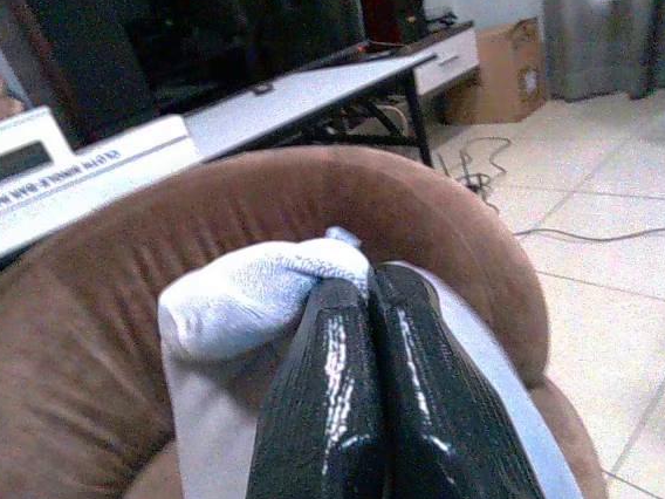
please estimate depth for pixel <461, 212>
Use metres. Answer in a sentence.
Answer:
Pixel <461, 212> appears at a camera distance of 0.648 meters.
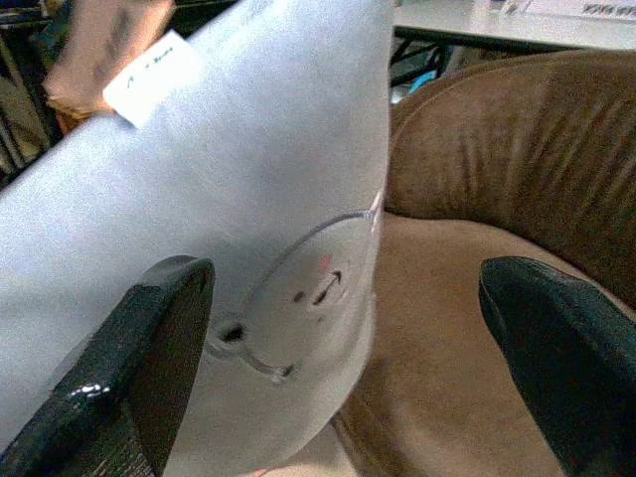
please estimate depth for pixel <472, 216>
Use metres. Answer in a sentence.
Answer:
Pixel <472, 216> appears at a camera distance of 0.907 meters.
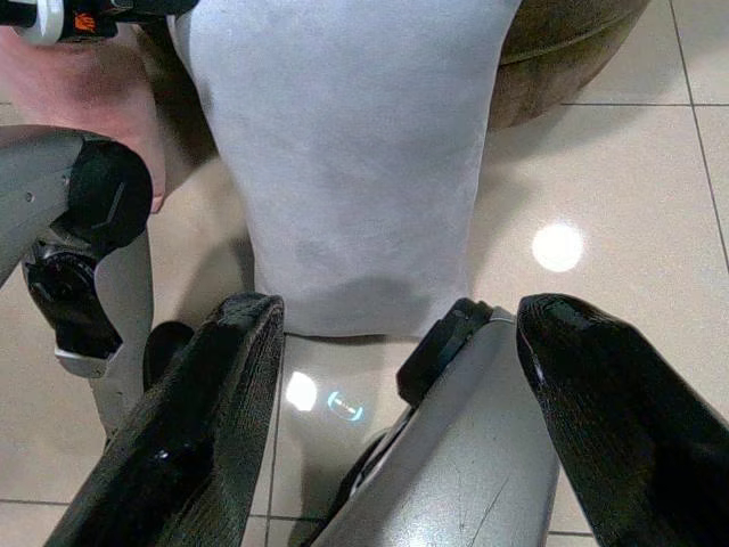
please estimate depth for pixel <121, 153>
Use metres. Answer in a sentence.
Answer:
Pixel <121, 153> appears at a camera distance of 0.354 meters.
